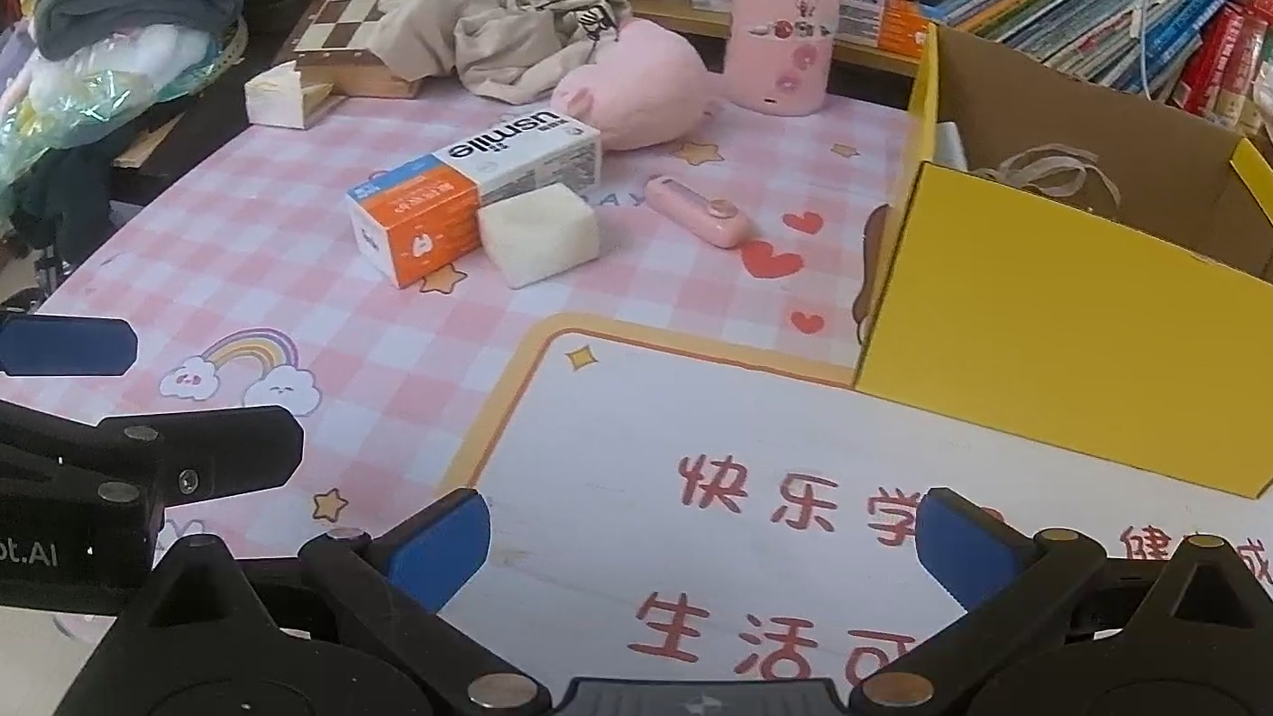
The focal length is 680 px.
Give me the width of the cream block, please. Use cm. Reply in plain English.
Best guess: 6.2 cm.
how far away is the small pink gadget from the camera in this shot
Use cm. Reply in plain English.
37.0 cm from the camera.
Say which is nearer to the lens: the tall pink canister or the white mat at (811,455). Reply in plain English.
That would be the white mat.
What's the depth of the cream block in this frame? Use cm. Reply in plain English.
That's 32.6 cm.
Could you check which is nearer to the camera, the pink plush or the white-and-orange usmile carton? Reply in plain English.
That's the white-and-orange usmile carton.
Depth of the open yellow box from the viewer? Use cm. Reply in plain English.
23.0 cm.
